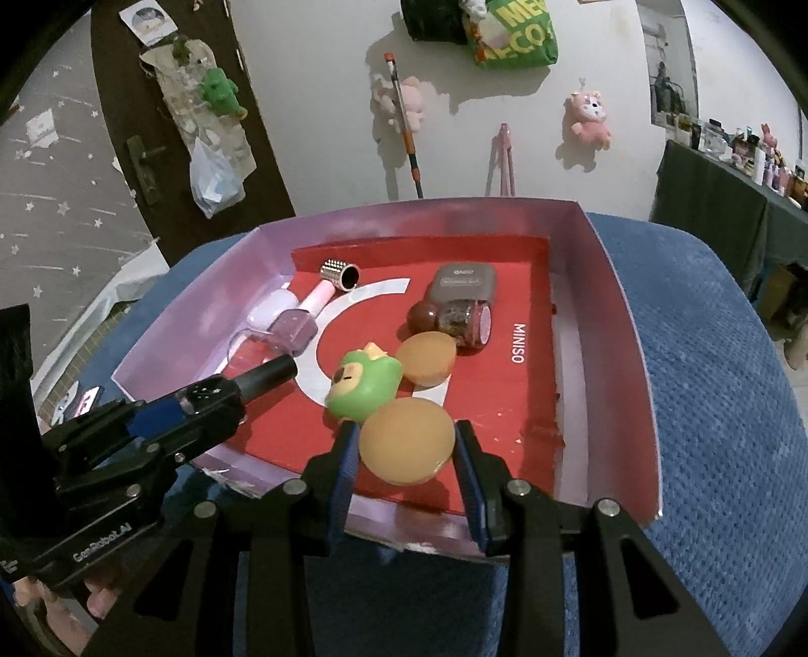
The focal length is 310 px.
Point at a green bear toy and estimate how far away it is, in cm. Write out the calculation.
Location: (366, 382)
Endpoints: (339, 419), (385, 353)
Size in the image = √((385 − 339)² + (419 − 353)²) = 80 px
Physical size ≈ 4.3 cm
Distance = focal length × physical size / size in the image = 310 × 4.3 / 80 = 16.7 cm
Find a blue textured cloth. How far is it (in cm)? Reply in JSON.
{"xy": [439, 607], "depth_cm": 10.0}
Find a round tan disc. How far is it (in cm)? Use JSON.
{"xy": [408, 438], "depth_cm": 11.2}
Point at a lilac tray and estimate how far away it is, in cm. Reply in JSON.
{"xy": [607, 423], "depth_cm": 11.3}
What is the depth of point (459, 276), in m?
0.22
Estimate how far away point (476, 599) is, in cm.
10.0
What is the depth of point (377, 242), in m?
0.27
